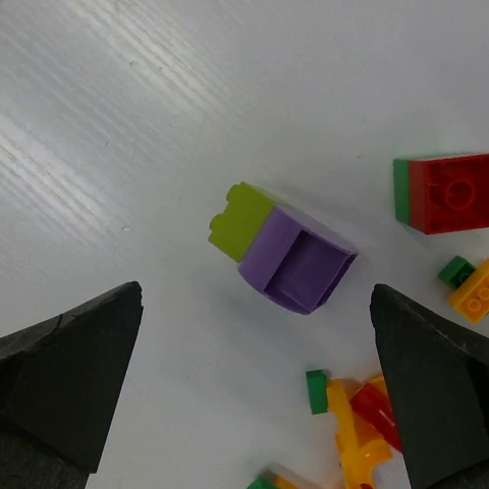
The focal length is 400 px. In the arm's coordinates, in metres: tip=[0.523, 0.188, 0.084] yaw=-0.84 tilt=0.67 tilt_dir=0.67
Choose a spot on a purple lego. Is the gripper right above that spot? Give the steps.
Purple lego: at (295, 262)
Spot straight below the gripper: (254, 282)
Offset right in the picture: about 0.017 m
Offset up in the picture: about 0.007 m
Picture right, in the arm's axes = (cos(yaw), sin(yaw)) = (cos(-0.84), sin(-0.84)) = (0.667, -0.745)
Picture up, in the arm's axes = (-sin(yaw), cos(yaw)) = (0.745, 0.667)
Move = offset right * picture right + offset up * picture up = 0.017 * (0.667, -0.745) + 0.007 * (0.745, 0.667) = (0.017, -0.008) m
Target = tip + move = (0.523, 0.188) + (0.017, -0.008) = (0.540, 0.180) m
Length of the move = sqrt(0.017^2 + (-0.008)^2) = 0.019 m
Lined up (within 0.02 m)? 0.019 < 0.02, so yes
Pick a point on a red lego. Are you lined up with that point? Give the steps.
Red lego: at (454, 188)
Spot straight below the gripper: (254, 282)
Offset right in the picture: about 0.088 m
Offset up in the picture: about 0.035 m
Picture right, in the arm's axes = (cos(yaw), sin(yaw)) = (cos(-0.84), sin(-0.84)) = (0.667, -0.745)
Picture up, in the arm's axes = (-sin(yaw), cos(yaw)) = (0.745, 0.667)
Move = offset right * picture right + offset up * picture up = 0.088 * (0.667, -0.745) + 0.035 * (0.745, 0.667) = (0.085, -0.042) m
Target = tip + move = (0.523, 0.188) + (0.085, -0.042) = (0.608, 0.146) m
Length of the move = sqrt(0.085^2 + (-0.042)^2) = 0.095 m
Lined up (within 0.02 m)? 0.095 >= 0.02, so no
